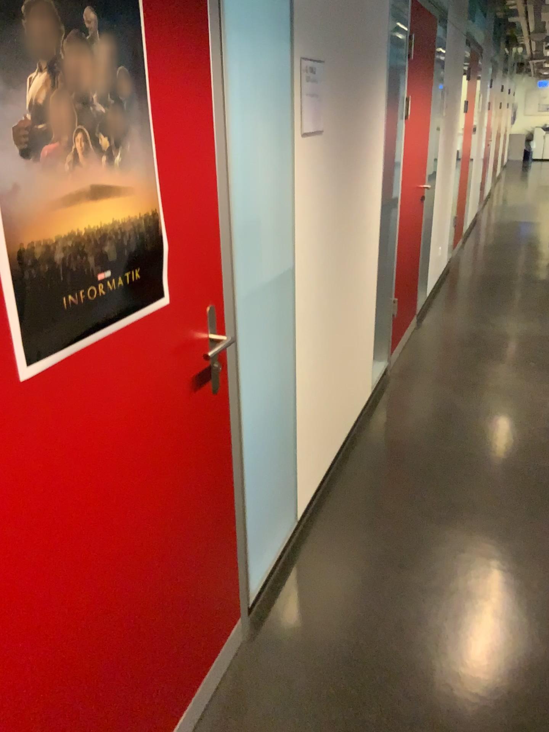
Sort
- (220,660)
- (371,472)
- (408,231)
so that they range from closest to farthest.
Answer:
1. (220,660)
2. (371,472)
3. (408,231)

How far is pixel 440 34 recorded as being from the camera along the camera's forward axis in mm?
4383

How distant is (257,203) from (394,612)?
4.59ft

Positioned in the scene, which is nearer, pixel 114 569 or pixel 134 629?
pixel 114 569

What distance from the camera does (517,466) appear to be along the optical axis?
2.87m

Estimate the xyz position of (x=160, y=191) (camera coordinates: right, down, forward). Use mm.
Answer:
(-220, -324, 1188)

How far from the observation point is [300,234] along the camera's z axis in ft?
6.88

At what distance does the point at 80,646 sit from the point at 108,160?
893 millimetres

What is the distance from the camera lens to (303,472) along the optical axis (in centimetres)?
244

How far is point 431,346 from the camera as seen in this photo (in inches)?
173

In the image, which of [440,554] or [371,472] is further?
[371,472]

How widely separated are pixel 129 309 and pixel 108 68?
1.35 ft

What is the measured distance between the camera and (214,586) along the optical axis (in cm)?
174

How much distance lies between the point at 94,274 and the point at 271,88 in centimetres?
98

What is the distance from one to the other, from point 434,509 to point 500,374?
5.27ft

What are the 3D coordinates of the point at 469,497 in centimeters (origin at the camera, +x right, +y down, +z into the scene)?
(85, 60, 264)

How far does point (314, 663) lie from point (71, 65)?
1.72 m

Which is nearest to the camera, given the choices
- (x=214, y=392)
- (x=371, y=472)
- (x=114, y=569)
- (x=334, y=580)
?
(x=114, y=569)

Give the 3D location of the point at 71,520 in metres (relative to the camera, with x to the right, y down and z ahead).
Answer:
(-0.36, 0.29, 1.08)

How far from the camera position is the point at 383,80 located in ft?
9.47

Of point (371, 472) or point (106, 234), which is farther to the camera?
point (371, 472)

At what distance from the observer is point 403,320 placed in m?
4.44

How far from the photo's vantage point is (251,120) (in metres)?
1.62
